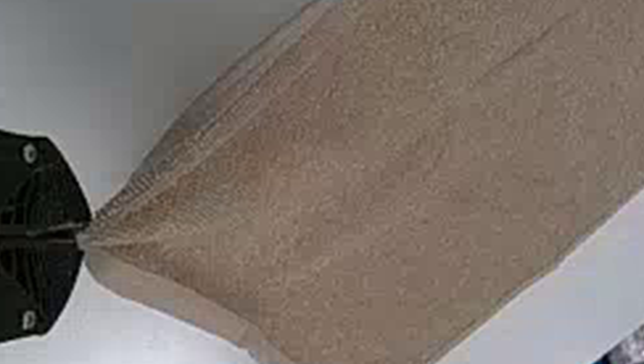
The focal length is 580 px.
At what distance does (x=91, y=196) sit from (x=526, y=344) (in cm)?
36.5

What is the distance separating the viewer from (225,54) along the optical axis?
0.275m

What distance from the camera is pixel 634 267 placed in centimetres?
48.9

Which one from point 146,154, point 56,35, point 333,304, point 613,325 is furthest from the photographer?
point 613,325

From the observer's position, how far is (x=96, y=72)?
0.252m

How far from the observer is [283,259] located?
1.031ft

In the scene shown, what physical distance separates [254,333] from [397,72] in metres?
0.166

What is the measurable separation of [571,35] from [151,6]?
0.236m

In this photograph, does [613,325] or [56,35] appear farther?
[613,325]

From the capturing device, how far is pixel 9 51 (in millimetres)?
233

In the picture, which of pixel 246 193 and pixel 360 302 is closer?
pixel 246 193

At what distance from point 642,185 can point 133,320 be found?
363 mm

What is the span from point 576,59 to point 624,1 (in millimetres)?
41

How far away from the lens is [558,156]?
0.382 m

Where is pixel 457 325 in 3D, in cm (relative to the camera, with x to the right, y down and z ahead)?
(9.6, 10.3, 40.8)

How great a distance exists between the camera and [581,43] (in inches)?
13.85

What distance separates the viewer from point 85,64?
24.8 cm

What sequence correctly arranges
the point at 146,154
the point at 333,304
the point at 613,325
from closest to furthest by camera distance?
the point at 146,154
the point at 333,304
the point at 613,325

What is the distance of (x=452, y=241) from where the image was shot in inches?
14.63

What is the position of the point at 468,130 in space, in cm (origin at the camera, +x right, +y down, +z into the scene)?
(8.2, -2.9, 33.8)

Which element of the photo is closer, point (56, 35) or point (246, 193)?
point (56, 35)

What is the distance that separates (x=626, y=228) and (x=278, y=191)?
312mm

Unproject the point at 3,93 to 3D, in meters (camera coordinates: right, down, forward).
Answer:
(-0.136, -0.038, 0.238)
